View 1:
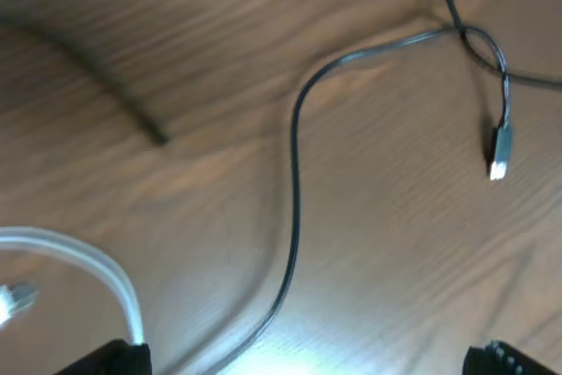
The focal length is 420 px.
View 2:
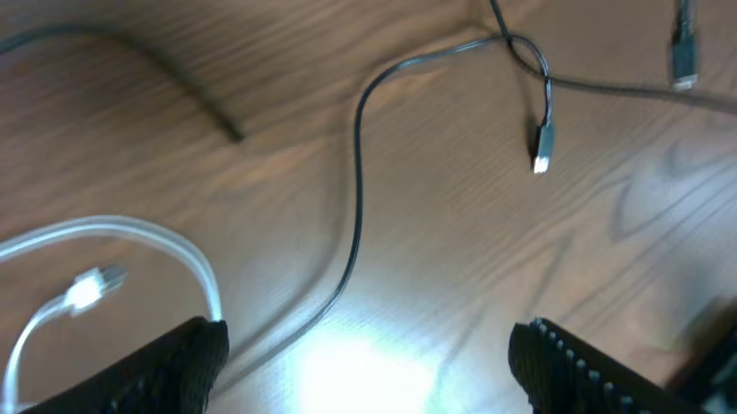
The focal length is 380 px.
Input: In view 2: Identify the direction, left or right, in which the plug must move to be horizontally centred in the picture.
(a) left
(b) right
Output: a
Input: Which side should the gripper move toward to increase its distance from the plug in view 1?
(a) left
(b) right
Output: a
